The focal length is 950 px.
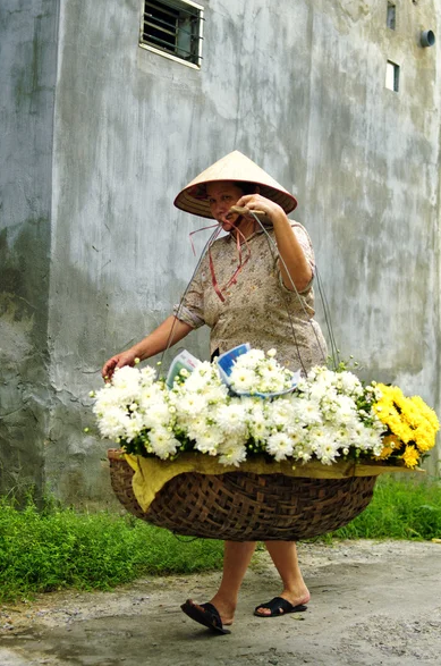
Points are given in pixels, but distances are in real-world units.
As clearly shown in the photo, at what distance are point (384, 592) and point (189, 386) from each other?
8.05 ft

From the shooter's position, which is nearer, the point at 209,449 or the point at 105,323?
the point at 209,449

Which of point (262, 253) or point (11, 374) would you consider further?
point (11, 374)

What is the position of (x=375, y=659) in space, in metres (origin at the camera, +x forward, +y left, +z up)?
(3.66, -0.60, -1.26)

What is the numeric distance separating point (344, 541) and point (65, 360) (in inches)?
88.4

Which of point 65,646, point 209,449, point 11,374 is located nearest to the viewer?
point 209,449

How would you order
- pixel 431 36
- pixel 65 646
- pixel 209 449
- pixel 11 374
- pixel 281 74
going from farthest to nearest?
pixel 431 36 > pixel 281 74 > pixel 11 374 > pixel 65 646 > pixel 209 449

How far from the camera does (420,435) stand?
10.4ft

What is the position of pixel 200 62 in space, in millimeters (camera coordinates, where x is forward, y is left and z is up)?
(6353, 136, 1799)

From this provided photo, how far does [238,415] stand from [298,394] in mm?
274

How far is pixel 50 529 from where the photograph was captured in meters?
4.79

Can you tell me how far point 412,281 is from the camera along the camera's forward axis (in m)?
8.79

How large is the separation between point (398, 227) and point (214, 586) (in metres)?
4.66

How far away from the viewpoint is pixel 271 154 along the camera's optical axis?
23.0 feet

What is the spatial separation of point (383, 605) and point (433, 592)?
1.55 feet

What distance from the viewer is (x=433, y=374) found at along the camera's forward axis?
912cm

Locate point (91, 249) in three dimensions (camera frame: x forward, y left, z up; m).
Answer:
(5.63, 0.76, 0.50)

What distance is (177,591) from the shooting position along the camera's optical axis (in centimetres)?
468

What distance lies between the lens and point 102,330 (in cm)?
568

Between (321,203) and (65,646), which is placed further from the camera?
(321,203)

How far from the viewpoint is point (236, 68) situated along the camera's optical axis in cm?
667

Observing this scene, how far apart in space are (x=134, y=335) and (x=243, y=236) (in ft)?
7.92

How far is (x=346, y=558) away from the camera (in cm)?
576
